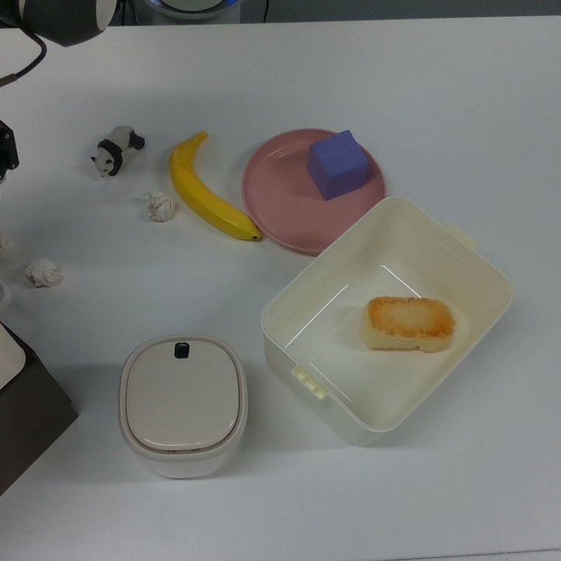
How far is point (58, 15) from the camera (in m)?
0.586
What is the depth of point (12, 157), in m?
0.758
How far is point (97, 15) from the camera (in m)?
0.600
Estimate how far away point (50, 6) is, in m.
0.580
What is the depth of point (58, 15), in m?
0.586
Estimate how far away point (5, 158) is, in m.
0.756
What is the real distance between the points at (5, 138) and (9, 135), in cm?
0.5
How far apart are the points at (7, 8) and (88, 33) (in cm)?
6.9
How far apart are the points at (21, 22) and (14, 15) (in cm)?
1.0
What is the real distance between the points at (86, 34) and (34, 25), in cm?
4.4
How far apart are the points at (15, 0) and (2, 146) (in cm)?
18.7
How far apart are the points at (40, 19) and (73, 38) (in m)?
0.031
